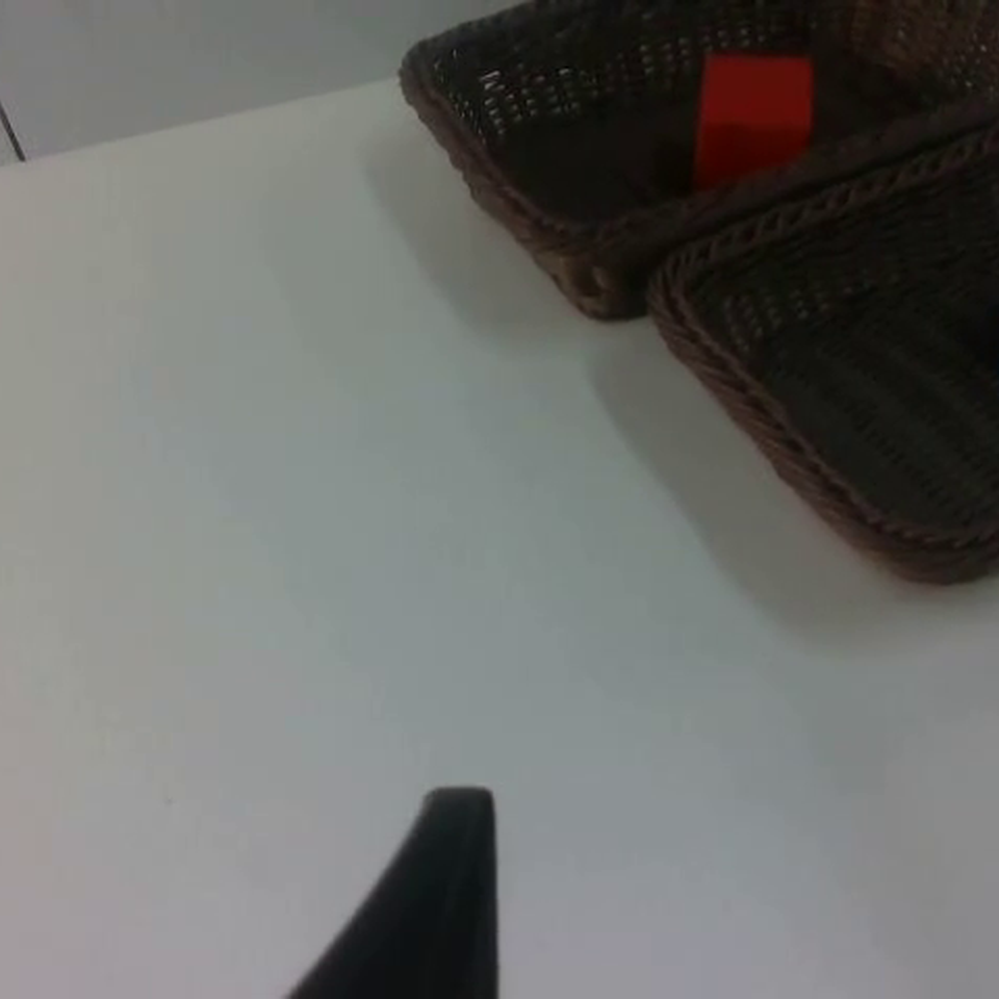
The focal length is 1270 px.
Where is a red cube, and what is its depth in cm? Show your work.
Position in the image: (754, 115)
Edges: (698, 122), (812, 122)
Apparent size = 812 - 698 = 114 px
Real size ≈ 5.1 cm
Depth = focal length × real size / apparent size = 1270 × 5.1 / 114 = 56.8 cm
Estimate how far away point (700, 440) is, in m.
0.545
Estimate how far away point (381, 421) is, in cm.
56.6
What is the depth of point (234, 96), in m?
0.728
